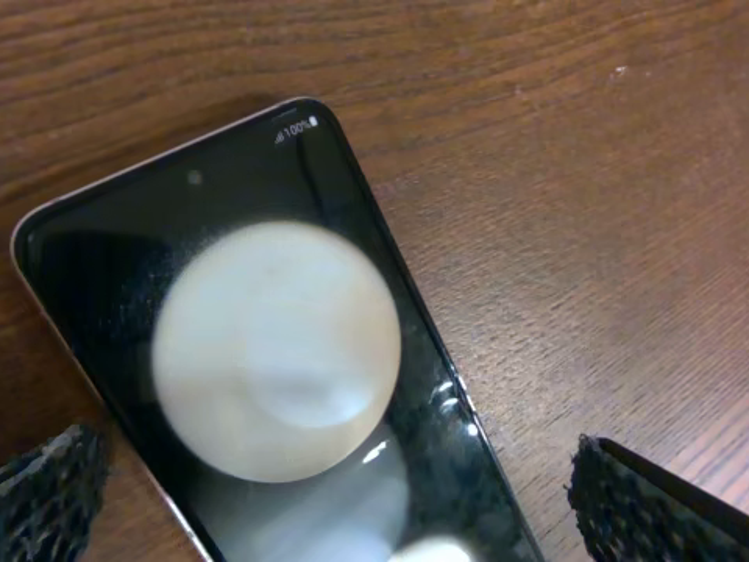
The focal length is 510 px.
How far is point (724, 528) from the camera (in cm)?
6.3
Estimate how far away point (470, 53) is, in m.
0.150
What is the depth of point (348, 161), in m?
0.116
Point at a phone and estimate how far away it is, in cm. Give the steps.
Position in the image: (414, 501)
Endpoints: (141, 454), (430, 316)
Size in pixels = √((430 − 141)² + (454 − 316)²) = 320 px
Physical size ≈ 7.1 cm
Distance from the camera = focal length × physical size ÷ size in pixels = 510 × 7.1 ÷ 320 = 11.3 cm
